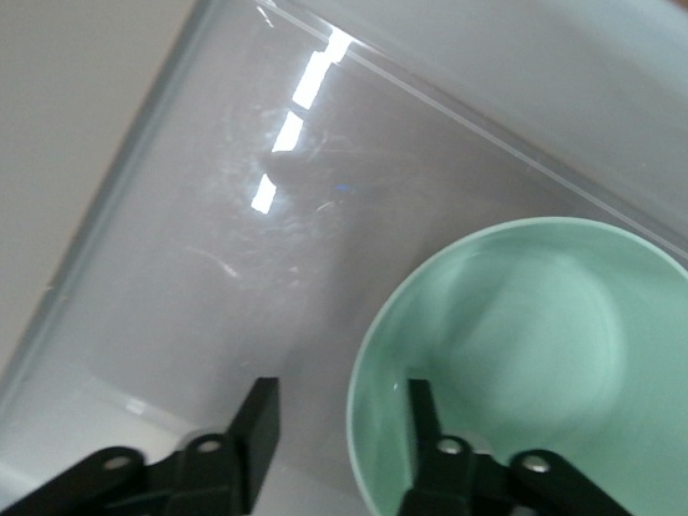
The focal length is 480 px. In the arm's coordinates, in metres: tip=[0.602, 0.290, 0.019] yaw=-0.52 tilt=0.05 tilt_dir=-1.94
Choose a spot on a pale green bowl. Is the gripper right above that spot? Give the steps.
Pale green bowl: at (556, 354)
Spot straight below the gripper: (342, 404)
Gap right in the image: about 0.082 m
Gap up in the image: about 0.006 m
Image right, in the arm's axes = (cos(yaw), sin(yaw)) = (cos(-0.52), sin(-0.52)) = (0.868, -0.497)
Image up, in the arm's axes = (-sin(yaw), cos(yaw)) = (0.497, 0.868)
Move = gap right * image right + gap up * image up = 0.082 * (0.868, -0.497) + 0.006 * (0.497, 0.868) = (0.074, -0.036) m
Target = tip + move = (0.602, 0.290) + (0.074, -0.036) = (0.676, 0.254) m
Length of the move = sqrt(0.074^2 + (-0.036)^2) = 0.082 m
Lined up (within 0.02 m)? 0.082 >= 0.02, so no
